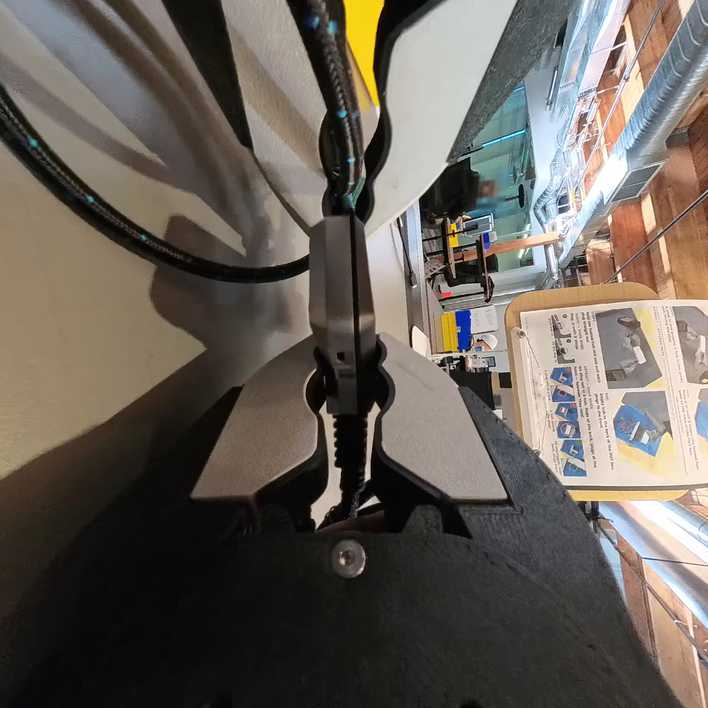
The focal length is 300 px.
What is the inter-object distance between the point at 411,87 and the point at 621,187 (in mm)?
4954

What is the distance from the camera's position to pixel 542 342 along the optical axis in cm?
49.3

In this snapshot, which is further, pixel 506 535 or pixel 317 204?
pixel 317 204

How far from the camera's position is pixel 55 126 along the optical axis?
80 mm

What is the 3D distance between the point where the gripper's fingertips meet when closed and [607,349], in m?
0.520

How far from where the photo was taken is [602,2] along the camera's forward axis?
153.80 inches

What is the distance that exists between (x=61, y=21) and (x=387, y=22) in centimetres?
9.2

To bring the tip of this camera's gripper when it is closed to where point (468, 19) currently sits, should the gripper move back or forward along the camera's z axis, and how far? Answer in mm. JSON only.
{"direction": "back", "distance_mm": 76}

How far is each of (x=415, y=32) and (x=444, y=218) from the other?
4455 millimetres

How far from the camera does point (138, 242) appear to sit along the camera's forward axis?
0.094 metres

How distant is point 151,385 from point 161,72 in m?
0.117

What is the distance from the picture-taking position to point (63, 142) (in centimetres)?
8.2

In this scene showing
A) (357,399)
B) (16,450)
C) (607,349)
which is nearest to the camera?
(16,450)

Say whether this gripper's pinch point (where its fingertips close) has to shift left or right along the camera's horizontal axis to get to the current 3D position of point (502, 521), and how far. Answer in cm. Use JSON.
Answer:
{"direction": "right", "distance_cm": 3.0}

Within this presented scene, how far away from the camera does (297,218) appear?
120 mm

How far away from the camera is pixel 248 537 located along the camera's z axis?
0.053 m

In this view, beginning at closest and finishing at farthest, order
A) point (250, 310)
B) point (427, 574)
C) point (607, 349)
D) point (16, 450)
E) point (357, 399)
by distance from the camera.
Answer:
1. point (427, 574)
2. point (16, 450)
3. point (357, 399)
4. point (250, 310)
5. point (607, 349)

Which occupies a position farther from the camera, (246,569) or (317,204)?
(317,204)

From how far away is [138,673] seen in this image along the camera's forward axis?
0.039 metres

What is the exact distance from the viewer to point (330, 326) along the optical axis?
3.20 inches

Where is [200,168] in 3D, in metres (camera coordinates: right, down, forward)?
(-0.064, -0.077, 0.123)

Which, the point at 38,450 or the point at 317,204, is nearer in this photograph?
the point at 38,450

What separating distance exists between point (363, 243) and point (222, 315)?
0.236 feet

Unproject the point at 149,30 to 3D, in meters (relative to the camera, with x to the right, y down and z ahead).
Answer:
(-0.075, -0.119, 0.109)

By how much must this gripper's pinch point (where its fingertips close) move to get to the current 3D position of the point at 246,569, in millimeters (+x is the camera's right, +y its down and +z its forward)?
(-17, 44, -96)

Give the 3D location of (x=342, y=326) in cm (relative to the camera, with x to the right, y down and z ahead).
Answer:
(-0.3, -0.8, 8.1)

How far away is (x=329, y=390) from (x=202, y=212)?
0.090m
